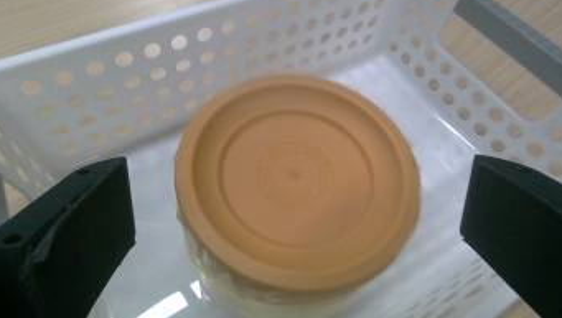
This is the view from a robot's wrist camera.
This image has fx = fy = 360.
Operator: Which is farther out, the spot at pixel (505,91) or the orange-lidded jar at (297,188)?
Robot: the spot at pixel (505,91)
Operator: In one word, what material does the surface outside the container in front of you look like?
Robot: Wood
Operator: Is it the spot at pixel (74,76) or the spot at pixel (122,2) that's closer to the camera?
Robot: the spot at pixel (74,76)
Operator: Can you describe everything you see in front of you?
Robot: A white plastic basket with rows of round holes in its sides holds a container with a round, orange-brown lid. Two dark gripper fingers reach in from the left and right edges of the view. A light wood-coloured surface shows beyond the basket.
Operator: How much distance separates the camera from the spot at pixel (267,267) in cm? No need to be exact.
Robot: 10 centimeters
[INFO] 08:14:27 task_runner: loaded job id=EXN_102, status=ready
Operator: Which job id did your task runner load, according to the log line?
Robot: The task runner loaded job id EXN_102.
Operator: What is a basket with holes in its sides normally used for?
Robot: It is normally used for holding, storing or carrying things.
